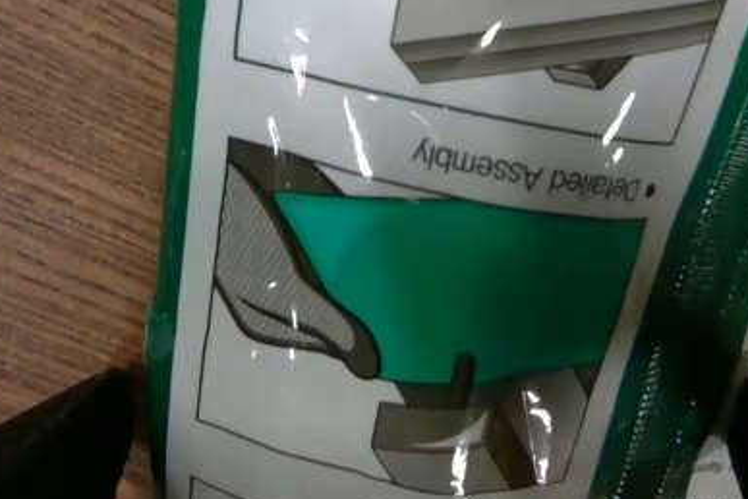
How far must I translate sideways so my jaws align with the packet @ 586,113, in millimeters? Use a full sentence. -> The side-to-side move that centers the gripper on the packet @ 586,113 is 19 millimeters right.
